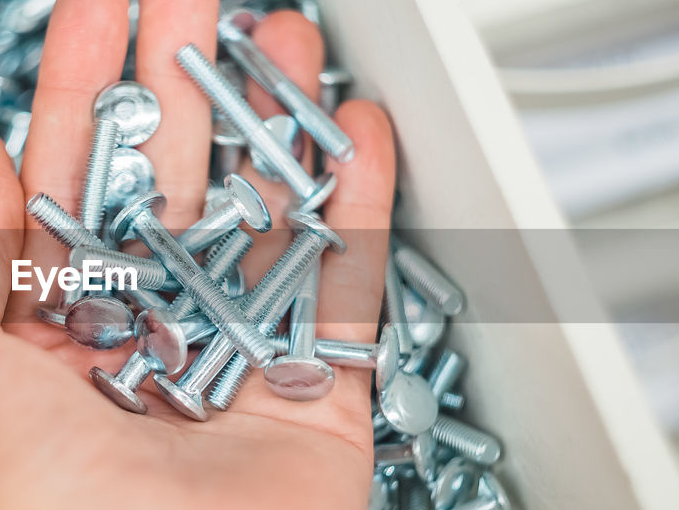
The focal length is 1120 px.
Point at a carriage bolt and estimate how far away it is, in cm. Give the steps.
Location: (268, 305)
Edge pixels: (201, 410), (322, 223)
Size in pixels = √((322 - 201)² + (410 - 223)²) = 223 px
Real size ≈ 4.9 cm
Distance = focal length × real size / size in pixels = 1120 × 4.9 / 223 = 24.6 cm
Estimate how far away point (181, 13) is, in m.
0.263
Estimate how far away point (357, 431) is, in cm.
23.9
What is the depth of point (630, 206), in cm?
32.8
